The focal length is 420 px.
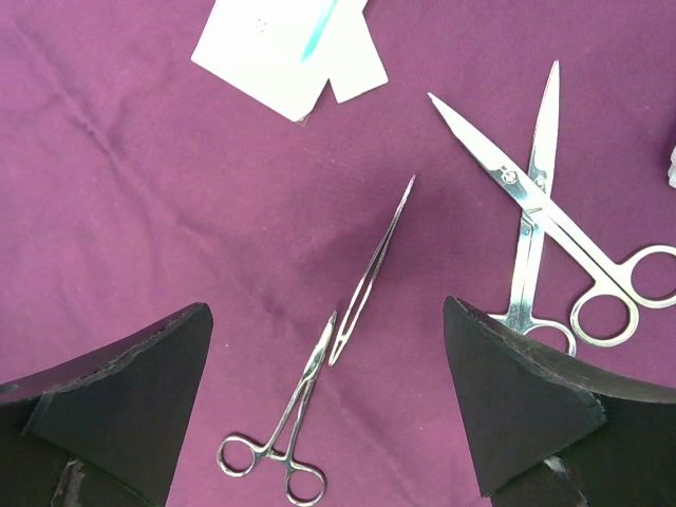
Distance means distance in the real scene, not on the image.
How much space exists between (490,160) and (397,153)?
0.039 metres

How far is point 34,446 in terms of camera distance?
65 mm

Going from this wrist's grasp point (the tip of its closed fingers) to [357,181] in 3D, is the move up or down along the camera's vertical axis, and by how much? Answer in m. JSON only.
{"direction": "up", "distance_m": 0.053}

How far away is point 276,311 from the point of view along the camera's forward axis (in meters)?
0.212

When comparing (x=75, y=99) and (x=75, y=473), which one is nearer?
(x=75, y=473)

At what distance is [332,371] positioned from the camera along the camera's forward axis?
0.214m

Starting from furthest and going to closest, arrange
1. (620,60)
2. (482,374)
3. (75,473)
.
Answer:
(620,60)
(482,374)
(75,473)

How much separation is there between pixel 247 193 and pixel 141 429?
0.409 ft

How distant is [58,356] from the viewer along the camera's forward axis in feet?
0.802

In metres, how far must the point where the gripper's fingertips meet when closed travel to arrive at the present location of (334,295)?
0.055

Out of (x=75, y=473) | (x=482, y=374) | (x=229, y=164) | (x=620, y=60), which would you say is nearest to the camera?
(x=75, y=473)

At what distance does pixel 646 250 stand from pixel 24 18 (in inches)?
11.90

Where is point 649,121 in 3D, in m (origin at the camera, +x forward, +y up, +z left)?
(0.163, 0.053, -0.122)

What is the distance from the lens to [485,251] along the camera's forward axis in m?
0.186

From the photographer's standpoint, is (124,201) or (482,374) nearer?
(482,374)

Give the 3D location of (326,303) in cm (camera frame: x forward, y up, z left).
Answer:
(20.6, -2.3, 0.6)

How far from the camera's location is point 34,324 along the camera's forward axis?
0.243 m

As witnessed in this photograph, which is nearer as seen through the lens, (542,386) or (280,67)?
(542,386)

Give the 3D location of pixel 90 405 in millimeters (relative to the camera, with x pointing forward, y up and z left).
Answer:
(79, -28, 47)

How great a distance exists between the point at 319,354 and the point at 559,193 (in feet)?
0.438

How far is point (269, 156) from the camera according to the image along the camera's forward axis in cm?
19.4

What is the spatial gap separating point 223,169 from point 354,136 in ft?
0.213

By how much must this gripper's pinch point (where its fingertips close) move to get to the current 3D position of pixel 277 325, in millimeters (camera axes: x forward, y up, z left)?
(65, -16, 27)

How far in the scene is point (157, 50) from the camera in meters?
0.191

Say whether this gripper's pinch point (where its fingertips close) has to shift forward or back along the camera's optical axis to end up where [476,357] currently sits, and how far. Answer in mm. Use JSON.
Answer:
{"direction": "back", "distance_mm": 35}

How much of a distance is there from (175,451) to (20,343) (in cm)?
19.5

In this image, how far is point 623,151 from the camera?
0.167 meters
